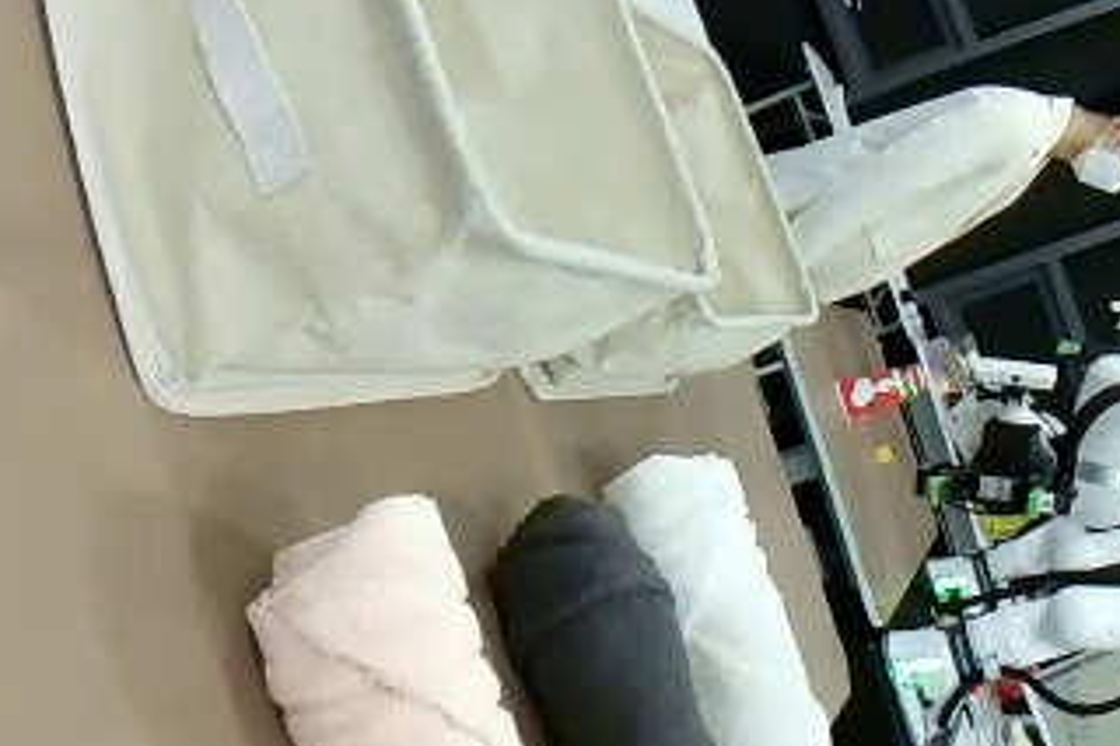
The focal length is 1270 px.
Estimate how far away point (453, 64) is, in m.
0.641
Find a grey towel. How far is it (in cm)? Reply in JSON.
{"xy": [586, 604], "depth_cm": 55.2}
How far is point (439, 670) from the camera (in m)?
0.387
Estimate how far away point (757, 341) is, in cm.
85.1
